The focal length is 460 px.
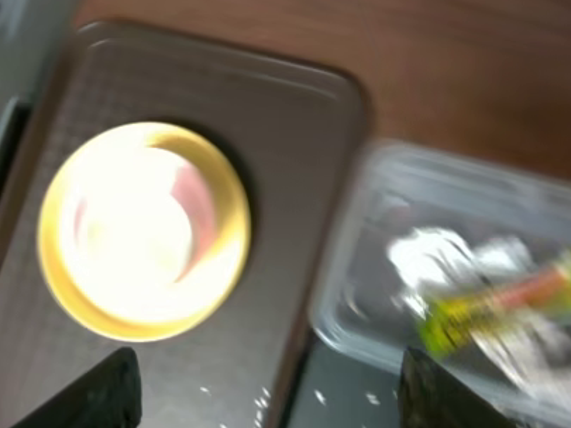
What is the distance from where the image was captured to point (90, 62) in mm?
428

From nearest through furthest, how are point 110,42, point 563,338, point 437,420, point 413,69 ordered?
point 437,420
point 563,338
point 413,69
point 110,42

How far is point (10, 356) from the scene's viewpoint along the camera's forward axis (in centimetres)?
39.9

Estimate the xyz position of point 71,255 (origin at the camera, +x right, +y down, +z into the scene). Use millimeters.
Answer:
(-192, 37, 400)

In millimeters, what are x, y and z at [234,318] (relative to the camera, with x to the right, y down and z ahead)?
(-43, 88, 382)

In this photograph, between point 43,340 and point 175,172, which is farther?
point 43,340

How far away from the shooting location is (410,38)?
39.6 centimetres

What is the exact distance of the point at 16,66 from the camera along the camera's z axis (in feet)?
1.288

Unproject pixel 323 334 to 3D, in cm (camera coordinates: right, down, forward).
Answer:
(3.1, 9.8, 37.2)

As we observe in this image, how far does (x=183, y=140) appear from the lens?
391 mm

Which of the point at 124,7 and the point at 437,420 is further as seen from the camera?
the point at 124,7

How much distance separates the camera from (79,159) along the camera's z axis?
0.400 meters

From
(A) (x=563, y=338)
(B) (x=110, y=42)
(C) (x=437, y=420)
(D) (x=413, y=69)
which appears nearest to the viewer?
(C) (x=437, y=420)

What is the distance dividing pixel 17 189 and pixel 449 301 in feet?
1.266

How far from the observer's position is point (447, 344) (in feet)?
1.052

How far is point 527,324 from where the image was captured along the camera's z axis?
0.325 meters

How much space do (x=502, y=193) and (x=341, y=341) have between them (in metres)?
0.174

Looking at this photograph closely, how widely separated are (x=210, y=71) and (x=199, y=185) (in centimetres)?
12.4

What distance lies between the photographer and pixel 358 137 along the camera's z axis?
0.389 m

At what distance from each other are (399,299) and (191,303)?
170 millimetres

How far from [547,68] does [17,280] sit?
19.42 inches

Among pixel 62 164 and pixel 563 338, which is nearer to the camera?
pixel 563 338

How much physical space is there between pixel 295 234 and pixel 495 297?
157 mm
